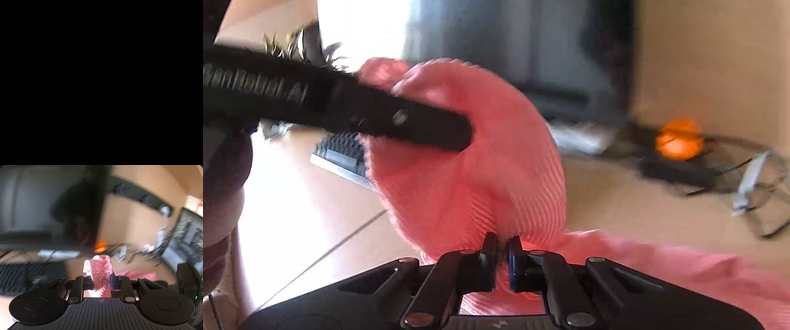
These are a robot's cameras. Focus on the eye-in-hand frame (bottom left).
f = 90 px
How far is the white power strip at pixel (58,253) from where the picture was taken?
Options: 1828 millimetres | 840 millimetres | 3981 millimetres | 386 millimetres
Answer: 386 millimetres
How far is the black keyboard at pixel (25,272) from where the picture was taken?
Options: 144 millimetres | 371 millimetres | 231 millimetres
Answer: 231 millimetres
How far is point (64,201) from where the picture was taken?
Options: 234 millimetres | 109 millimetres
Answer: 234 millimetres
How far is point (112,222) from where the picture was taken?
Options: 57 millimetres | 224 millimetres | 446 millimetres | 113 millimetres
Answer: 446 millimetres
